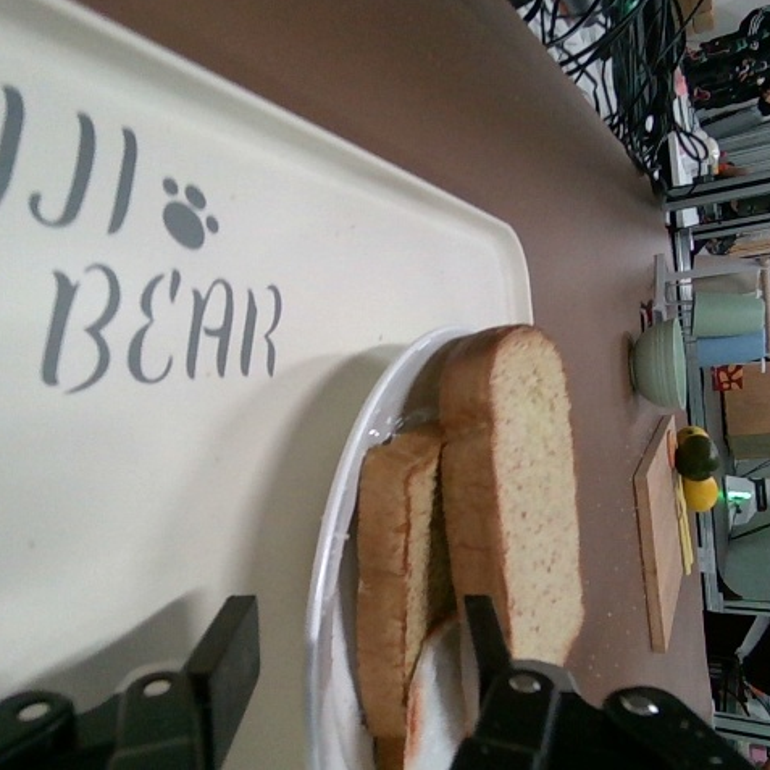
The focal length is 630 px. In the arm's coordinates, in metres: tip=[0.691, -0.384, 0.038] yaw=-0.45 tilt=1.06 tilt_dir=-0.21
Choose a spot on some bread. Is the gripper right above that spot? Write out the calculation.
Bread: pixel (523, 480)
Going straight down, the gripper lands at: (307, 619)
Offset right in the image ~ 0.075 m
Offset up in the image ~ 0.036 m
Image right, in the arm's axes = (cos(yaw), sin(yaw)) = (cos(-0.45), sin(-0.45)) = (0.900, -0.435)
Image up, in the arm's axes = (-sin(yaw), cos(yaw)) = (0.435, 0.900)
Move = offset right * image right + offset up * image up = 0.075 * (0.900, -0.435) + 0.036 * (0.435, 0.900) = (0.083, 0.000) m
Goal = tip + move = (0.691, -0.384) + (0.083, 0.000) = (0.774, -0.384) m
Distance to move = sqrt(0.083**2 + 0.000**2) = 0.083 m
Lined up (within 0.02 m)? 0.083 >= 0.02, so no
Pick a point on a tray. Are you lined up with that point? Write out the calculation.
Tray: pixel (41, 480)
Going straight down, the gripper lands at: (307, 619)
Offset right in the image ~ -0.064 m
Offset up in the image ~ 0.040 m
Image right, in the arm's axes = (cos(yaw), sin(yaw)) = (cos(-0.45), sin(-0.45)) = (0.900, -0.435)
Image up, in the arm's axes = (-sin(yaw), cos(yaw)) = (0.435, 0.900)
Move = offset right * image right + offset up * image up = -0.064 * (0.900, -0.435) + 0.040 * (0.435, 0.900) = (-0.040, 0.064) m
Goal = tip + move = (0.691, -0.384) + (-0.040, 0.064) = (0.651, -0.320) m
Distance to move = sqrt((-0.040)**2 + 0.064**2) = 0.075 m
Lined up (within 0.02 m)? 0.075 >= 0.02, so no
